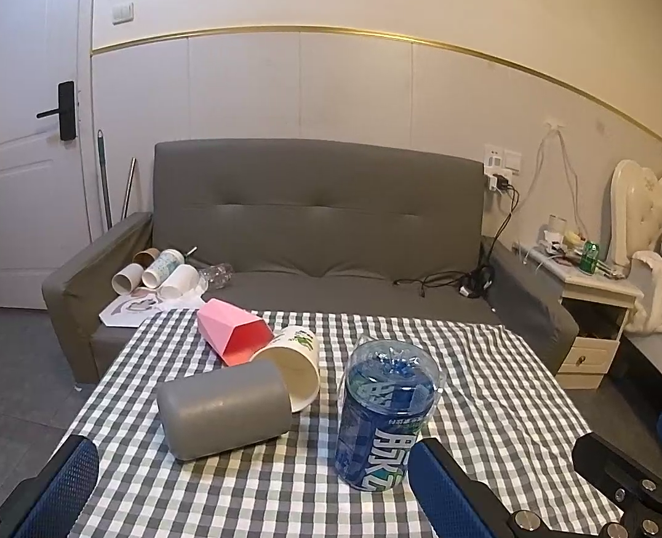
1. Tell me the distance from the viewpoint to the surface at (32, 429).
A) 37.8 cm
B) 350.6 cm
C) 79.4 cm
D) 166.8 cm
C)
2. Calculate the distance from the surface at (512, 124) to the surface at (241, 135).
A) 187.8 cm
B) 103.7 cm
B)
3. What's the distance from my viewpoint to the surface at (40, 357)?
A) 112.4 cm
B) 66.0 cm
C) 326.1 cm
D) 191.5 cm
A)
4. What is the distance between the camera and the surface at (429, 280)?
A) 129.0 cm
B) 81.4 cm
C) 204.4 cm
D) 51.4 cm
A)
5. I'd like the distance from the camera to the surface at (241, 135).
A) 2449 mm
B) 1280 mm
B)
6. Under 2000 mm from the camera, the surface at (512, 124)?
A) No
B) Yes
B)
